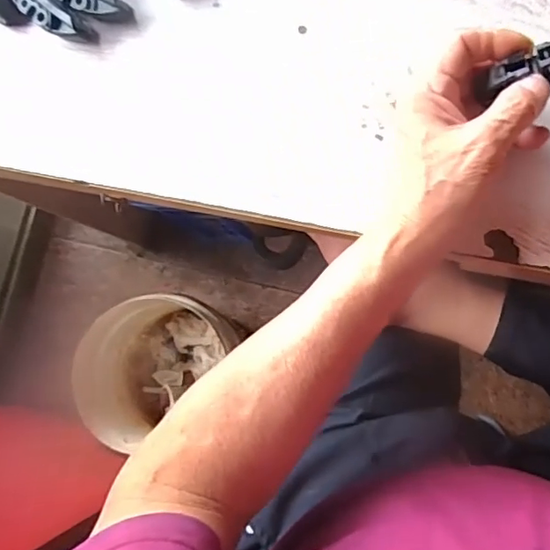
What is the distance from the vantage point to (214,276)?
117.0 cm

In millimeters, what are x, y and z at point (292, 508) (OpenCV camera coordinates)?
(19, 203, 460)

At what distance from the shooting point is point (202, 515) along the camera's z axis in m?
0.316

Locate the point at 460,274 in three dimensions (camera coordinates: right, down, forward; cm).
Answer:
(18.8, 0.0, 50.2)

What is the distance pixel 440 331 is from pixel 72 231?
0.955 m

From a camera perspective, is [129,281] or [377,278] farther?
[129,281]

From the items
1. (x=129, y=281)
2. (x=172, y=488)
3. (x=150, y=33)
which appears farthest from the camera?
(x=129, y=281)

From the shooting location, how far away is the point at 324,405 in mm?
336

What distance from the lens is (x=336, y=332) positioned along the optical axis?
31.0 centimetres

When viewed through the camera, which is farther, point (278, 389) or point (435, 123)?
point (278, 389)

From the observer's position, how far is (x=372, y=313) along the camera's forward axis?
1.014 feet

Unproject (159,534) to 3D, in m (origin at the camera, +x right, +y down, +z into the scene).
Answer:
(-0.056, 0.135, 0.288)

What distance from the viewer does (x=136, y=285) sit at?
3.955ft

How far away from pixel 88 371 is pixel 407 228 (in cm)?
86.2

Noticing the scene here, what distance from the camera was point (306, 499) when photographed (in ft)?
1.514

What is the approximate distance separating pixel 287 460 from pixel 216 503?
4.9cm

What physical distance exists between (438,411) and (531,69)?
0.987 feet

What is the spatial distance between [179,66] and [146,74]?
0.028 meters

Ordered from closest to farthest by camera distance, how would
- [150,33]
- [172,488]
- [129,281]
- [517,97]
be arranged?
1. [517,97]
2. [172,488]
3. [150,33]
4. [129,281]

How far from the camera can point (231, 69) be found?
1.329 ft

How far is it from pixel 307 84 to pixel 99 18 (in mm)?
152

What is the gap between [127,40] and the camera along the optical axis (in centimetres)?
41.3
